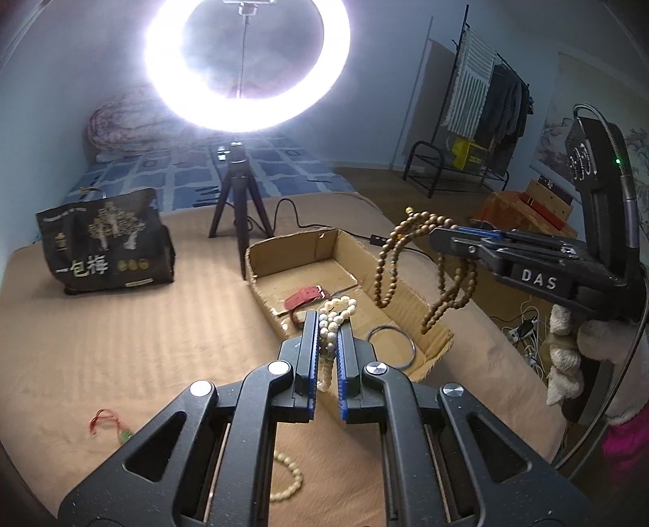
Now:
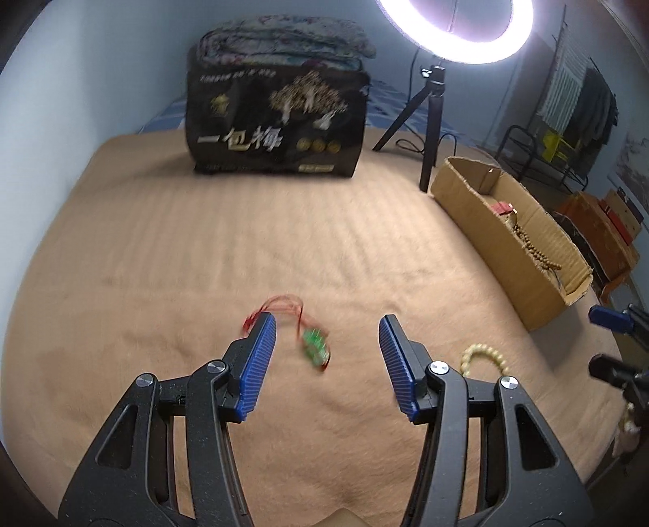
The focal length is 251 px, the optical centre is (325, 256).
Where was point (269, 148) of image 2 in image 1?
[101, 272]
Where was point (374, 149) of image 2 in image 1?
[209, 236]
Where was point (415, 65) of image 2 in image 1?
hidden
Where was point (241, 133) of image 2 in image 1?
[80, 263]
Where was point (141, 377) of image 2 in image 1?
on the gripper
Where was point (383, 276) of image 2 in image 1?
[174, 388]
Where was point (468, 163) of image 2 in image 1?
[281, 241]
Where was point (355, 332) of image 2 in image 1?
hidden
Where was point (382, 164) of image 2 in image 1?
[209, 255]
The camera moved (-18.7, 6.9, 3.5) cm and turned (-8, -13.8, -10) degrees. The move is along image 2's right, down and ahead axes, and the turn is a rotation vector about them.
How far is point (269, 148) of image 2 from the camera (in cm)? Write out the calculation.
Same point in image 1: (101, 272)
Lens distortion: too large to triangulate
Depth ≈ 29.6 cm
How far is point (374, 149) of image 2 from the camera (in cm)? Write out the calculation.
Same point in image 1: (209, 236)
Lens distortion: too large to triangulate
Depth ≈ 42.5 cm
